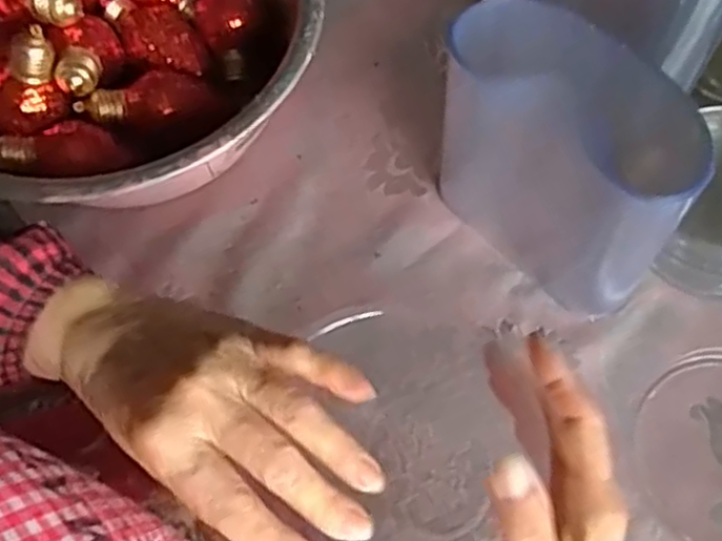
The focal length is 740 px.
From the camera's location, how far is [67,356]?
31.6cm

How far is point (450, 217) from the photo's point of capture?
0.52 metres

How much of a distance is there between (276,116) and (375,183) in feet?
0.30

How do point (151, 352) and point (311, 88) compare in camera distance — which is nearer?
point (151, 352)

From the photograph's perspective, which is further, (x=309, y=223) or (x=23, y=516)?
(x=309, y=223)

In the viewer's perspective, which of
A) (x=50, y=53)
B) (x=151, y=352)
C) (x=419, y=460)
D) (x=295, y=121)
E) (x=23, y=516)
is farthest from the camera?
(x=295, y=121)

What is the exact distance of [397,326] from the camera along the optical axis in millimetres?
481

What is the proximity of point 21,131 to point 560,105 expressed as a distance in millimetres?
346

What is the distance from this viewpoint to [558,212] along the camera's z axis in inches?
17.22

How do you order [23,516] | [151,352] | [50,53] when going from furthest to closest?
1. [50,53]
2. [151,352]
3. [23,516]

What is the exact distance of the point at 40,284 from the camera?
322mm

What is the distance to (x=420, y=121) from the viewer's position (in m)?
0.56

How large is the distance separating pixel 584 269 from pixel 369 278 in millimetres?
142

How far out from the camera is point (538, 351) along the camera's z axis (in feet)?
1.02

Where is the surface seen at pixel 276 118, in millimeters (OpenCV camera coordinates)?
(-61, -113, 550)

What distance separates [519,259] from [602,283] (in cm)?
6.4

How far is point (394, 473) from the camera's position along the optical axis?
17.33 inches

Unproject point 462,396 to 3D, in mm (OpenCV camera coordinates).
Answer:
(64, 78, 456)

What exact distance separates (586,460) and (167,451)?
162mm

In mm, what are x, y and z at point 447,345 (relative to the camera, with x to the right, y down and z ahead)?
(56, 48, 472)

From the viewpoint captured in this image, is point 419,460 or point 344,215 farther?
point 344,215

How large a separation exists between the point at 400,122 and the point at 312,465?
1.086 ft

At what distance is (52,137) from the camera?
19.54 inches
